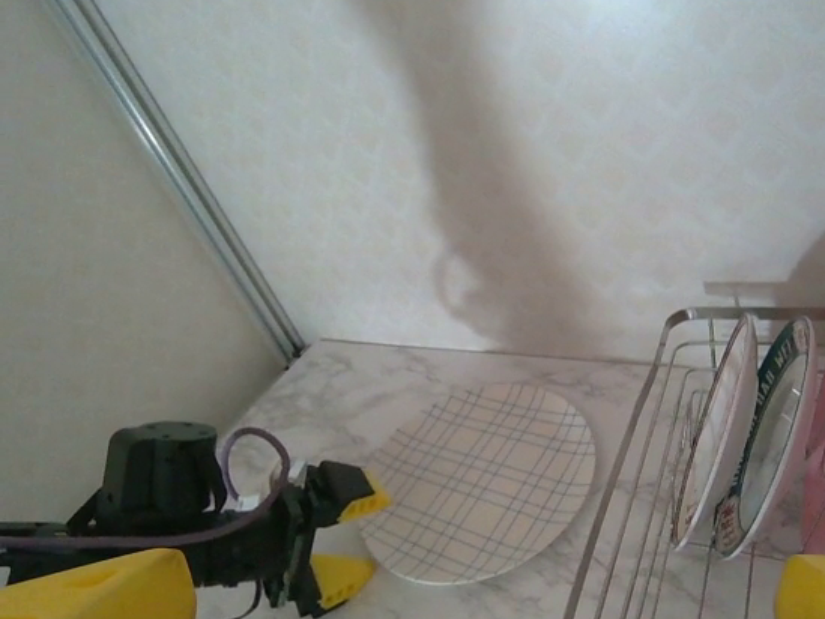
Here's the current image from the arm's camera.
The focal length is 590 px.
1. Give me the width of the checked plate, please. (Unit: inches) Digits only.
9.7
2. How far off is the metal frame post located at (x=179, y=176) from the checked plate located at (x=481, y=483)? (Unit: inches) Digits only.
23.3
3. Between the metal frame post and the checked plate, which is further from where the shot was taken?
metal frame post
